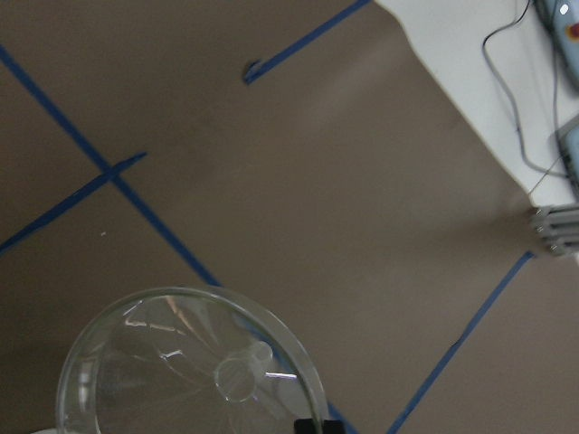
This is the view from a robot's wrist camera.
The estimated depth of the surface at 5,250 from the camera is 359 mm.
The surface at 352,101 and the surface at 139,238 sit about 297 mm from each other.
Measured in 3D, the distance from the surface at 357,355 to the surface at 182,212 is 249 mm.
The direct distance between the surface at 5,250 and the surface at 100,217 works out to 80 mm.
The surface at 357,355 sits 473 mm from the camera.
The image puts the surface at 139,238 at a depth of 401 mm.
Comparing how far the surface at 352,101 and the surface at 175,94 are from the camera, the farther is the surface at 352,101.
